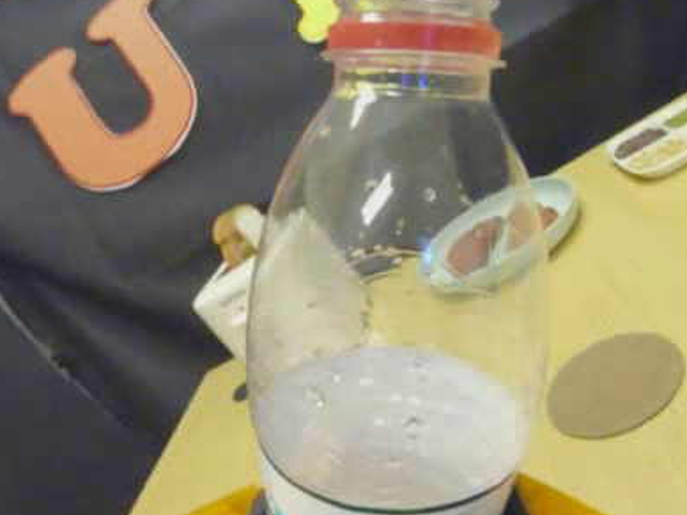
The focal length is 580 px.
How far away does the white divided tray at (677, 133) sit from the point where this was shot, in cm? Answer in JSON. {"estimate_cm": 60}
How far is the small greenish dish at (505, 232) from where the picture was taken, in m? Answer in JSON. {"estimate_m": 0.09}
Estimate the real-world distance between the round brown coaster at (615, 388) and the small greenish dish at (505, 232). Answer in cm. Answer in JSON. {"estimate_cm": 33}
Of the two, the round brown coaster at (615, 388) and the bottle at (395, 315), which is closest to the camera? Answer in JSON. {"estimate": "bottle"}
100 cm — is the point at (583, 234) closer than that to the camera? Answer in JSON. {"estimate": true}
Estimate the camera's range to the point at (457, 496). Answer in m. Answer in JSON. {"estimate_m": 0.10}
